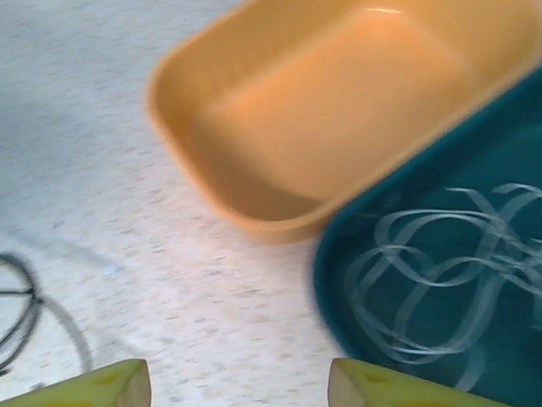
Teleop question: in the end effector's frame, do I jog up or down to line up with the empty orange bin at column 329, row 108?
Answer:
up
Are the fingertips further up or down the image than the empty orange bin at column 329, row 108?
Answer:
down
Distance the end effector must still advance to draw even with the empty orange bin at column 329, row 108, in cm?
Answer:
24.9
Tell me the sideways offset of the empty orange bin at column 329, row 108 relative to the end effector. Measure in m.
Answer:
right: 0.074
